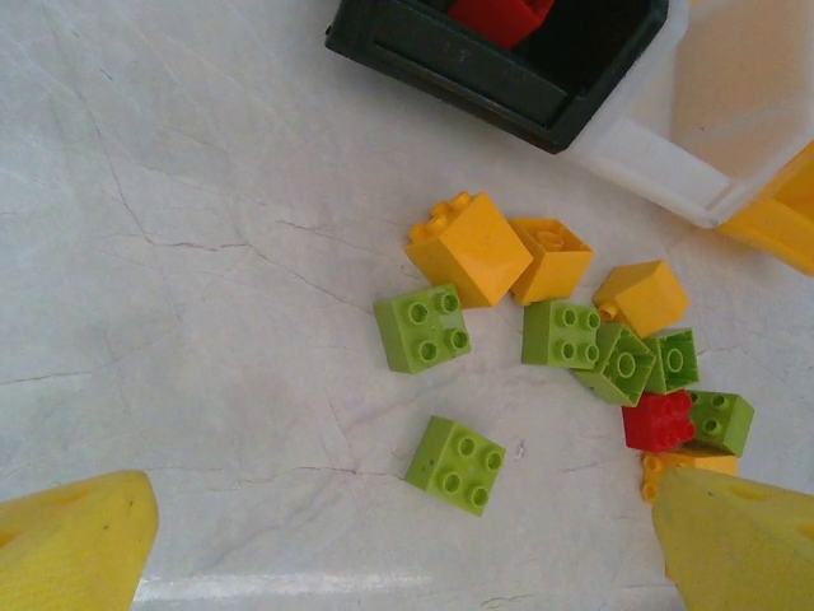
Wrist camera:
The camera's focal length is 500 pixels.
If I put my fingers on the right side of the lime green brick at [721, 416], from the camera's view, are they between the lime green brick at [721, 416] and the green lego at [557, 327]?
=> no
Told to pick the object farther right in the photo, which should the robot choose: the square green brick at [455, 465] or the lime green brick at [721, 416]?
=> the lime green brick
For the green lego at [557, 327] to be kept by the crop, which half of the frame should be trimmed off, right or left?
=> left
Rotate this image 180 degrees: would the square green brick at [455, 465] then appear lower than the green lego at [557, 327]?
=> no
